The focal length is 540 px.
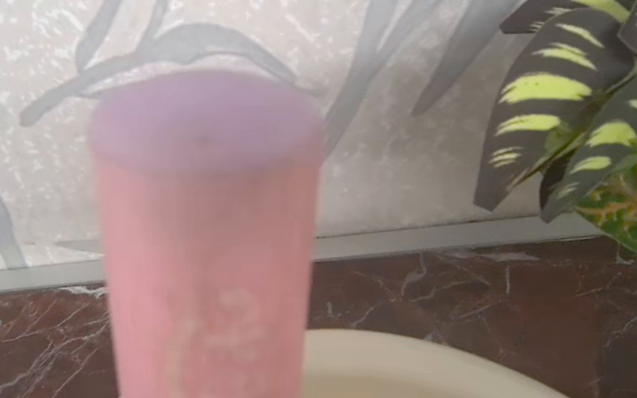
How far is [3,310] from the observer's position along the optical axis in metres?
0.398

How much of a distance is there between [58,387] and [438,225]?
312 mm

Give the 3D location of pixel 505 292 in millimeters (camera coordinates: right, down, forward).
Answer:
(121, 56, 412)

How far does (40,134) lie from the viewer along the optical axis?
0.363 m

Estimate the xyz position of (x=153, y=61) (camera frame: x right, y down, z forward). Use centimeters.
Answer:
(-10.9, -8.5, 33.9)

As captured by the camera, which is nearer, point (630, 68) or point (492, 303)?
point (630, 68)

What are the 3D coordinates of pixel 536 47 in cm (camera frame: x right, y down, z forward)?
(5.9, -4.1, 16.5)

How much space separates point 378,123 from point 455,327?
136 mm

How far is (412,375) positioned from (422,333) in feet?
0.732

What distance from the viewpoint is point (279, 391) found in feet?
0.211

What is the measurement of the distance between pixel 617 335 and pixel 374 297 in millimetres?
145

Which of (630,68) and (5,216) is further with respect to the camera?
(5,216)

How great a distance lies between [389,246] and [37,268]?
0.291 m

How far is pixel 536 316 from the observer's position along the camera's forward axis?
0.400 metres

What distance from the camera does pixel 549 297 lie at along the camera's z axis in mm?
410

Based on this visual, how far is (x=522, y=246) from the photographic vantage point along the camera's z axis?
1.432 ft

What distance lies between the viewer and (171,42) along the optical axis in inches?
13.13

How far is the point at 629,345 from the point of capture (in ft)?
1.273

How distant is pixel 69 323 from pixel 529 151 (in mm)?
346

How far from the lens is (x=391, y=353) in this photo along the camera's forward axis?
178mm
